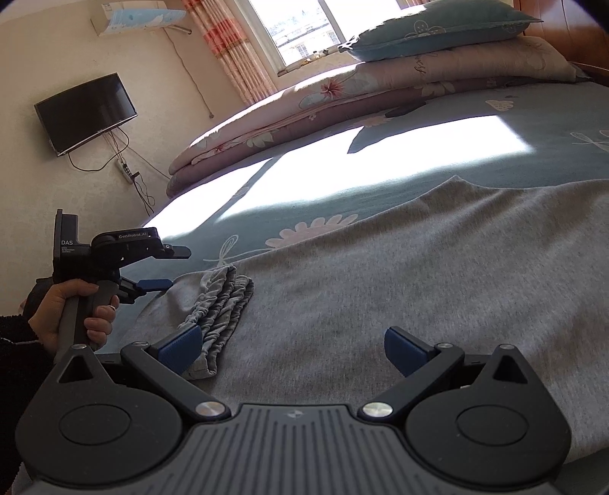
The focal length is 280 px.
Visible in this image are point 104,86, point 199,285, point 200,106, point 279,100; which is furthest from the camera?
point 200,106

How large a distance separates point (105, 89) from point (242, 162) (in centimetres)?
141.9

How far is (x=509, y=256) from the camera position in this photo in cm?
17.4

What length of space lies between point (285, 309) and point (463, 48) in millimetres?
967

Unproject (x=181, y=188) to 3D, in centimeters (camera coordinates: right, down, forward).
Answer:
(-60.8, -39.3, 139.5)

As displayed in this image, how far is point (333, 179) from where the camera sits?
0.483 m

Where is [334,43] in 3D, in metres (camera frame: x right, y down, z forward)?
(0.358, -1.987, 2.012)

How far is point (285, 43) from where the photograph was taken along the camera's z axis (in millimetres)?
2157

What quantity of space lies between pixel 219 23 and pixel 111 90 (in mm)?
1275

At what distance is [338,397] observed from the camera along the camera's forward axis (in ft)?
0.543

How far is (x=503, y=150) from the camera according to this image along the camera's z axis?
0.996ft

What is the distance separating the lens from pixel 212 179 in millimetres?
1109

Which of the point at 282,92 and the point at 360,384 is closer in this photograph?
the point at 360,384

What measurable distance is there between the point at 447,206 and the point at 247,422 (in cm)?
27.7

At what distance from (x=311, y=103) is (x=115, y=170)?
58.25 inches

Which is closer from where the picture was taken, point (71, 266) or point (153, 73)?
point (71, 266)

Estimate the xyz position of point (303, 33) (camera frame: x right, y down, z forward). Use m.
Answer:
(0.072, -2.150, 2.032)

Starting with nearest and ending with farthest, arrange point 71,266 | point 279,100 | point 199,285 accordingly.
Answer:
point 71,266, point 199,285, point 279,100

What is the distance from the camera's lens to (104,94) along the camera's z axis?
1.394 metres

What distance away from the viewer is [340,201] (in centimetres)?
40.3

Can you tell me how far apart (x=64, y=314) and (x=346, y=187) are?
0.427 meters

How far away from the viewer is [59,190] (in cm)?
128.2
